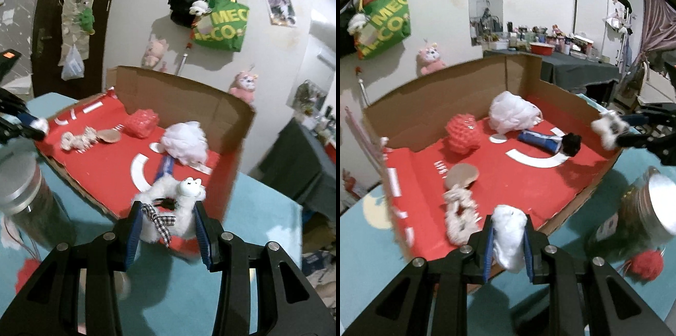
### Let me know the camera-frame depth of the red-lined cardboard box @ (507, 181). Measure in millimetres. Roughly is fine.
approximately 226 millimetres

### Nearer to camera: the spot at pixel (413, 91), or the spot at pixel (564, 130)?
the spot at pixel (413, 91)

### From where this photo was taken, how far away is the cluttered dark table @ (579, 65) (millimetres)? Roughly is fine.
approximately 728 millimetres

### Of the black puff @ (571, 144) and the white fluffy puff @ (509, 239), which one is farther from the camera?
the black puff

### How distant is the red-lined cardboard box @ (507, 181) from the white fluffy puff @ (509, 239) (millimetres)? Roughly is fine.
approximately 137 millimetres

